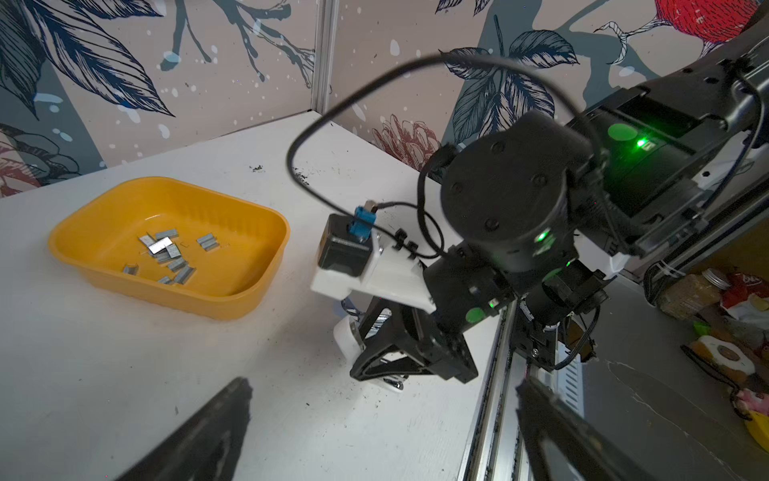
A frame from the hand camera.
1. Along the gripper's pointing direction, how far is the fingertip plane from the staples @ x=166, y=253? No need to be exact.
28 cm.
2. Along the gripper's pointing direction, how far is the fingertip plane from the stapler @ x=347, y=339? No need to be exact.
12 cm.
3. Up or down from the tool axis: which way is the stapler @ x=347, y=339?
Down.
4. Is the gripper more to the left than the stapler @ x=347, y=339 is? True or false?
False.
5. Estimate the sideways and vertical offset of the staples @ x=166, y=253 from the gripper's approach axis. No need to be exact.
Left: 31 cm, down: 11 cm.
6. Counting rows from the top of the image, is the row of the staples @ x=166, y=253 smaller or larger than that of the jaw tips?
Smaller.
